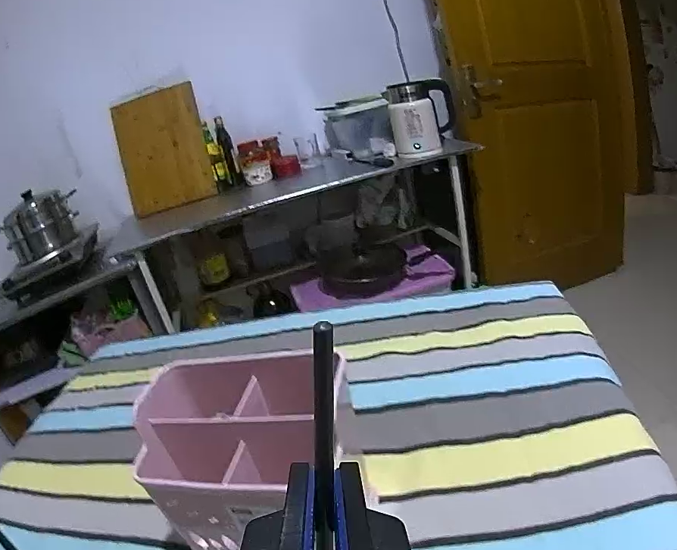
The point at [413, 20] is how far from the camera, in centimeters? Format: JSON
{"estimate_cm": 167.3}
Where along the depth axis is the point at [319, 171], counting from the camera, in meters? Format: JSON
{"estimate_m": 1.518}
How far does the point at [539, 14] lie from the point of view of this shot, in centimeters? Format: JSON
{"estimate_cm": 142.6}
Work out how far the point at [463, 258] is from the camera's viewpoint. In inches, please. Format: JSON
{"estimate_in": 62.5}
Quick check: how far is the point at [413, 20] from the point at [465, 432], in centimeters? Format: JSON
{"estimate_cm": 175.7}
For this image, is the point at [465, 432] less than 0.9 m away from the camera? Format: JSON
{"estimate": true}
